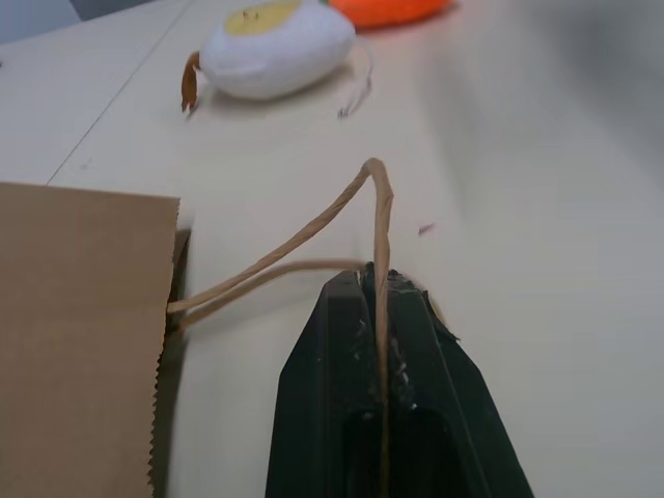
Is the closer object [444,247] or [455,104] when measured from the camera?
[444,247]

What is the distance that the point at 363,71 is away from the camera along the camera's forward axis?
0.831 ft

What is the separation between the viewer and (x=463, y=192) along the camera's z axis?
163 mm

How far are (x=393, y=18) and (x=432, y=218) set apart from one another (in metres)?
0.184

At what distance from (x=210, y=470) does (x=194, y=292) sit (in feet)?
0.216

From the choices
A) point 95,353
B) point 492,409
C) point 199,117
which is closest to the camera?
point 492,409

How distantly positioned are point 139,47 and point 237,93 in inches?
9.01

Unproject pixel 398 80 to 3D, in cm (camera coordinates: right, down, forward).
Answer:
(3.8, -9.9, 23.7)

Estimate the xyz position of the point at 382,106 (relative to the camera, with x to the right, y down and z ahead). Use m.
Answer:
(0.027, -0.079, 0.223)

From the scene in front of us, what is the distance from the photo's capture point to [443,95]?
215 millimetres

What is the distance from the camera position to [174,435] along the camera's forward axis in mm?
122

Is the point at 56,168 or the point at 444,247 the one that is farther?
the point at 56,168

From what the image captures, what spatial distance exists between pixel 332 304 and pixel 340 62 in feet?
0.678

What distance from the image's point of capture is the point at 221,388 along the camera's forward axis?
13.0cm

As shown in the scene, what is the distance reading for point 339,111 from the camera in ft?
0.750

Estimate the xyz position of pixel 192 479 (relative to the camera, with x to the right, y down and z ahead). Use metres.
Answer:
(-0.039, 0.064, 0.113)

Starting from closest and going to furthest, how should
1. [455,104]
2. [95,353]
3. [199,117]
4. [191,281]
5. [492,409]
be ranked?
1. [492,409]
2. [95,353]
3. [191,281]
4. [455,104]
5. [199,117]

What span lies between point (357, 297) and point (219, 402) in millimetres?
77

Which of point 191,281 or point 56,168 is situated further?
point 56,168

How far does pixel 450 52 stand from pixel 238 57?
0.126 m

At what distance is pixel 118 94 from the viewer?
0.323 m

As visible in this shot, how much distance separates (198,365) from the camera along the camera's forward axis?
0.447ft

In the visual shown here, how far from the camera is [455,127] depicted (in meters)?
0.194
